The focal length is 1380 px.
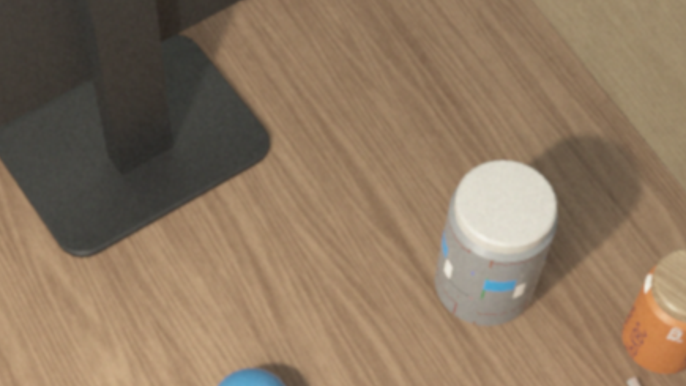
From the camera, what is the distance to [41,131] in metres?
1.271

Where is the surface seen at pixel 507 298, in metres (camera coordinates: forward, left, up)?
(1.149, -0.136, -0.088)

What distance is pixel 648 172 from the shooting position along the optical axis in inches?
50.62

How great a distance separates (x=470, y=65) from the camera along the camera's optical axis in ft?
4.402

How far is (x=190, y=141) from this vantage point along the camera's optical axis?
127.2 cm

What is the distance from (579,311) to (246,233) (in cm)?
30.1

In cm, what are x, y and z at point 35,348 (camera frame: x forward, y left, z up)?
(116.7, 26.3, -13.3)

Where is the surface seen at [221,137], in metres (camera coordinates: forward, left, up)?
(1.275, 0.112, 0.051)

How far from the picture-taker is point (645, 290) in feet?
3.671

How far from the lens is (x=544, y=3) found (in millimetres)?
2467

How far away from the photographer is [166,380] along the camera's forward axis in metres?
1.157

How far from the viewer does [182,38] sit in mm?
1332

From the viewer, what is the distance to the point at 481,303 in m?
1.156

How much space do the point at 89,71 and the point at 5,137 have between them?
0.526 feet
